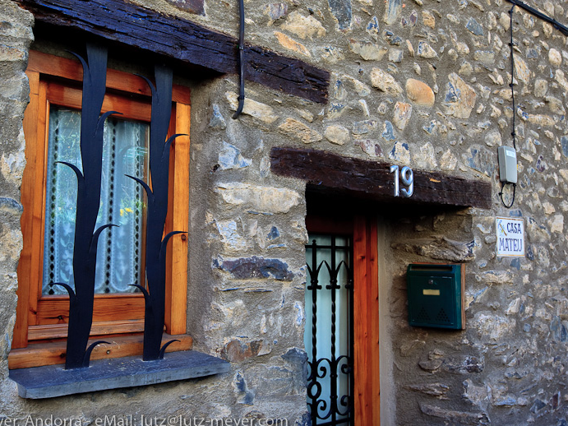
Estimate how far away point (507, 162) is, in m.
3.36
